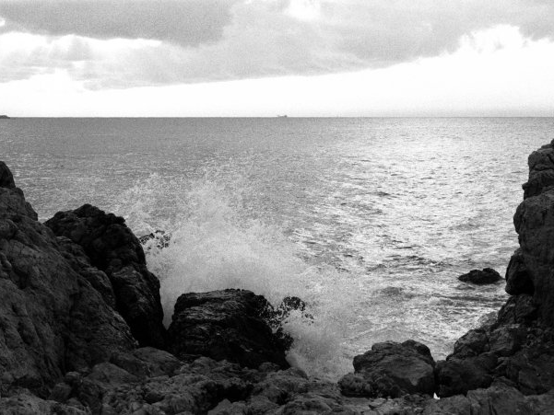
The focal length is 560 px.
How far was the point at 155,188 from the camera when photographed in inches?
1862

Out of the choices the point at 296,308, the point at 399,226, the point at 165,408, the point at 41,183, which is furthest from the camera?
the point at 41,183

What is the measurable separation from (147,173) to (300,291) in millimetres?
41130

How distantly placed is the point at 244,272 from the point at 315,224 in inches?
589

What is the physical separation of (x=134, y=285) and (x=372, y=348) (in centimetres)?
609

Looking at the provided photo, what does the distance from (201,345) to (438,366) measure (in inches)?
212

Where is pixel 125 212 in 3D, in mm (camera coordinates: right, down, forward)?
(-9648, 295, 36226)

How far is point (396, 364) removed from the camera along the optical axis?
1109 centimetres

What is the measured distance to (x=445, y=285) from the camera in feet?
75.6

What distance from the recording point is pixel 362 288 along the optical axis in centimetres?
2295

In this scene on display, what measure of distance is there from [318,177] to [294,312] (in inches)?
1651

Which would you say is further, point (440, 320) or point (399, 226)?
point (399, 226)

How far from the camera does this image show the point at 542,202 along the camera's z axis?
12.2 m

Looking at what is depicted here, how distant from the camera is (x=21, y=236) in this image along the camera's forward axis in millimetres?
11752

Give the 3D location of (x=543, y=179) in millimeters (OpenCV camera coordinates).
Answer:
(6633, -688, 13956)

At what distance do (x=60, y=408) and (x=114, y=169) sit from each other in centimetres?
5515

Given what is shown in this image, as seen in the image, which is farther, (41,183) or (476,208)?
(41,183)

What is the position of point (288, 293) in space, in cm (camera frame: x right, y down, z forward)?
(42, 304, 1982)

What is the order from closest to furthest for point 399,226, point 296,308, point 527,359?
point 527,359
point 296,308
point 399,226

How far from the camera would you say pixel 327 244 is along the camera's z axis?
29788 mm

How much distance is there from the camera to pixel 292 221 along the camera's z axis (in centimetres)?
3524

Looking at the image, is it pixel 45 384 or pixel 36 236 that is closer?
pixel 45 384

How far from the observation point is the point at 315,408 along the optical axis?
8.59 metres
